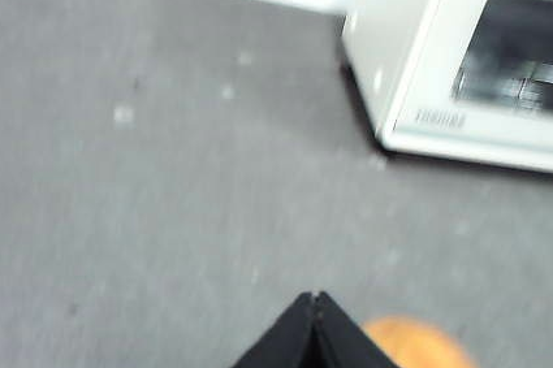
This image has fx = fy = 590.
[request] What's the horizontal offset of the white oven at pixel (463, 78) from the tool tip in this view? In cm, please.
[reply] 11.1 cm to the right
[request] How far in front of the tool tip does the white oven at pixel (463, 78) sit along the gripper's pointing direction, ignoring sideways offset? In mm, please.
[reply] 337 mm
